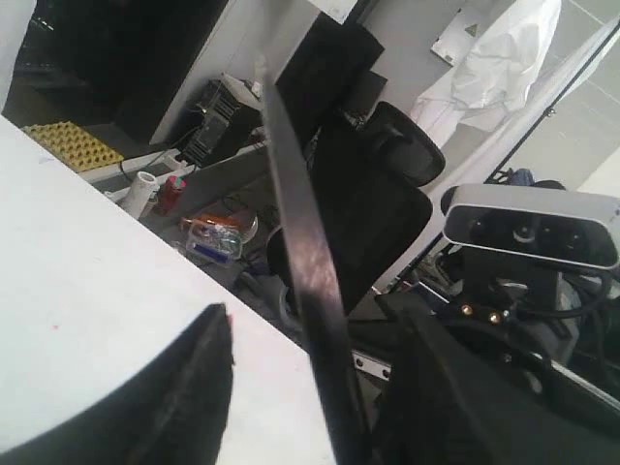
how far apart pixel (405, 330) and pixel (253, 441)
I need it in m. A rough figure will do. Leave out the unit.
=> 0.51
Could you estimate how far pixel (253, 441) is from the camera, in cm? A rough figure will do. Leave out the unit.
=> 55
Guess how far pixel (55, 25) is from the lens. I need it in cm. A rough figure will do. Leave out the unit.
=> 258
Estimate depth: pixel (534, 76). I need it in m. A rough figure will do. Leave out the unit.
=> 2.25
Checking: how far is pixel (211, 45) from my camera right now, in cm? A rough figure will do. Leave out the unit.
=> 256
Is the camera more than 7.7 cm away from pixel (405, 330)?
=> yes
